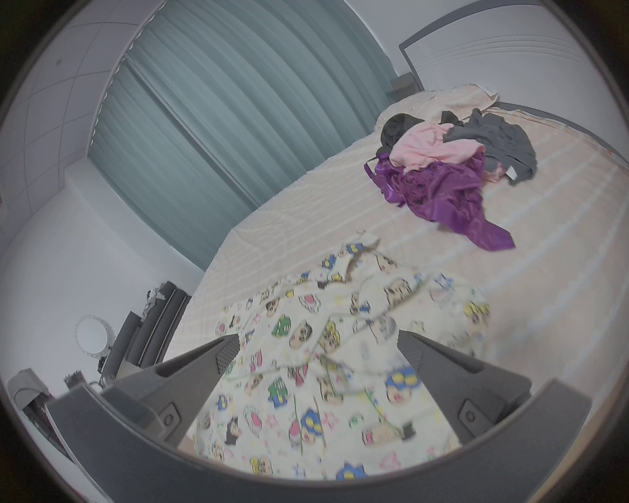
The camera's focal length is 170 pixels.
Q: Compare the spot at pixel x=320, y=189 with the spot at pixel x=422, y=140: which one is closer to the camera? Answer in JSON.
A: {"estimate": "spot at pixel x=422, y=140"}
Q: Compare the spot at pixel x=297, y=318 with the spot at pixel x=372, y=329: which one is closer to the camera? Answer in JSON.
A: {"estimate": "spot at pixel x=372, y=329"}
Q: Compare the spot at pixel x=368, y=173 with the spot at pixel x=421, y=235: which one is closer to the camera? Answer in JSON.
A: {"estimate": "spot at pixel x=421, y=235"}
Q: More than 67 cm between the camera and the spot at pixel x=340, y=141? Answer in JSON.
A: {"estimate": true}
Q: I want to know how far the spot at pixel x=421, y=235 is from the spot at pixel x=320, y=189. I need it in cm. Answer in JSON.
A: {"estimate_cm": 57.0}
